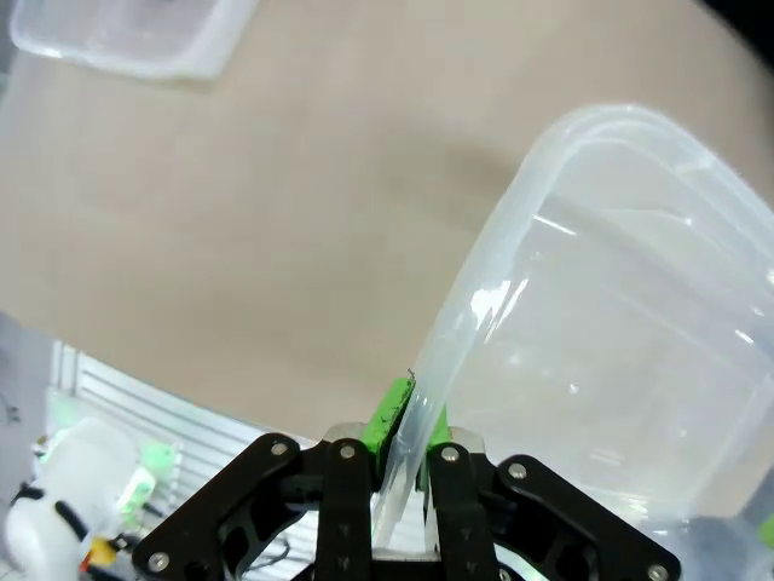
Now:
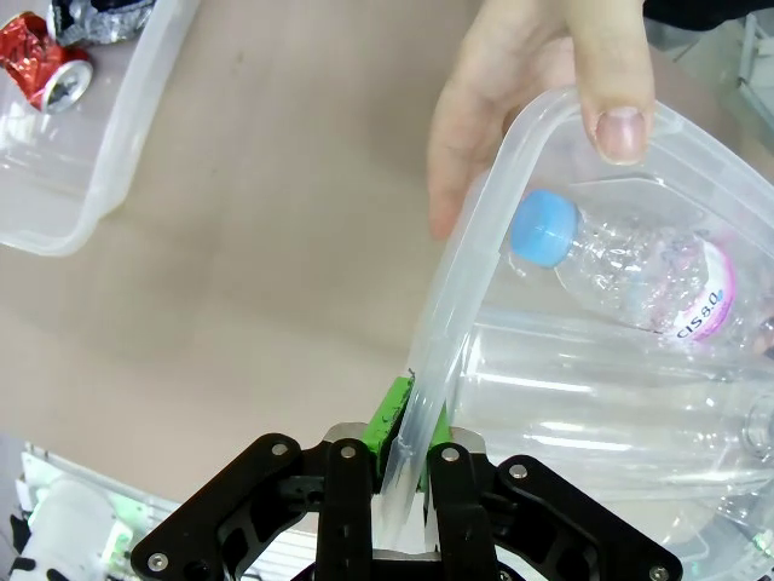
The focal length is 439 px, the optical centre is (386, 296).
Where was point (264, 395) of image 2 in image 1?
[335, 277]
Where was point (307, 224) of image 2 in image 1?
[394, 106]
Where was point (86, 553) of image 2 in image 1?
[102, 492]
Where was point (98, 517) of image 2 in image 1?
[121, 458]
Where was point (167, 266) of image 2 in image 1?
[254, 139]
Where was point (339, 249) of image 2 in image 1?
[422, 131]
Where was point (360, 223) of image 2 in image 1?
[443, 109]
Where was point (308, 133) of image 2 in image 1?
[399, 31]
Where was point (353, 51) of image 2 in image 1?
out of view
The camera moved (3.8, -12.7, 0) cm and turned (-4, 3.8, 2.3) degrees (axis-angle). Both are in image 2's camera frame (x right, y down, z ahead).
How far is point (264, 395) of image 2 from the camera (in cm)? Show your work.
Same point in image 1: (335, 277)
Lens distortion: small
Without the rotation = (335, 277) rotated by (4, -3.8, -2.3) degrees = (304, 248)
Shift in y = 248 - 395 = -147 px
Pixels from centre = 248 - 296 = -48 px
Depth = (focal length · move down - pixels from centre · move ahead) / shift = (439 · (-12.7) - (-48) · 0) / (-147) = (-5575.3 - 0) / (-147) = -5575.3 / (-147) = 37.9 cm
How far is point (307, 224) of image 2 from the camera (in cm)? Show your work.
Same point in image 1: (394, 106)
Lens distortion: too large to triangulate
Depth ≈ 33.2 cm
